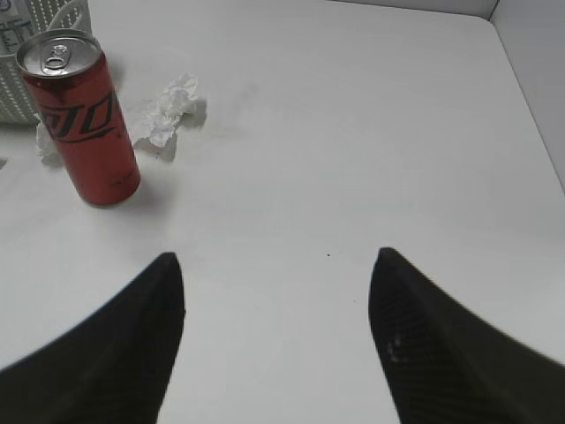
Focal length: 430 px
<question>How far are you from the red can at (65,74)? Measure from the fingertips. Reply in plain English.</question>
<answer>The distance from the fingertips to the red can is 229 mm.</answer>
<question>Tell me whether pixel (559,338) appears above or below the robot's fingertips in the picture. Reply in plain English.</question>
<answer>Pixel (559,338) appears below the robot's fingertips in the picture.</answer>
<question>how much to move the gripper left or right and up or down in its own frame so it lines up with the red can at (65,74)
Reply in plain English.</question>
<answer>To center the red can at (65,74) on the tool axis, the gripper moves 131 mm left and 29 mm up.</answer>
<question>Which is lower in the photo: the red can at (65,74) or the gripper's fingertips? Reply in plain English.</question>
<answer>In the photo, the gripper's fingertips appear lower than the red can at (65,74).</answer>
